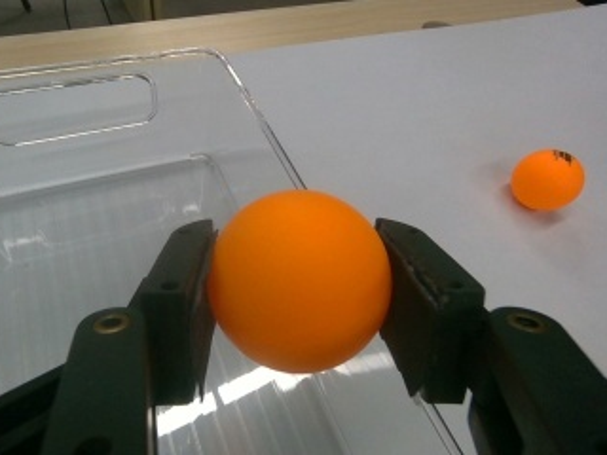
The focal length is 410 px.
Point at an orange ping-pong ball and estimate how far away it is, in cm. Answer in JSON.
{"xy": [300, 272], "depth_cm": 7.0}
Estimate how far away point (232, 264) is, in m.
0.07
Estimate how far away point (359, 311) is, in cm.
7.1
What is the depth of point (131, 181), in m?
0.26
